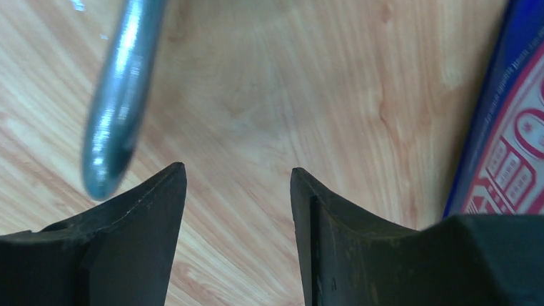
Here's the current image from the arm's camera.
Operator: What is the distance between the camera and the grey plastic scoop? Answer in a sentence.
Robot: That's 4.3 inches.
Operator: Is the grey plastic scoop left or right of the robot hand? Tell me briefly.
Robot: From what I can see, left.
